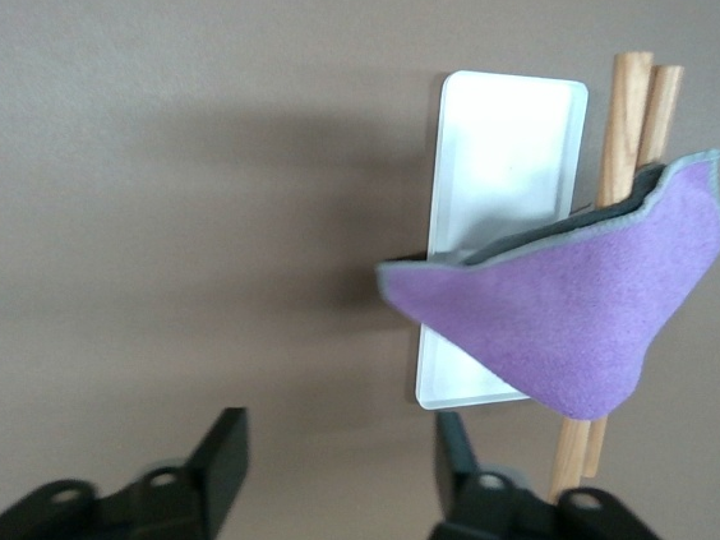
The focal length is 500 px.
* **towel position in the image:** (573, 304)
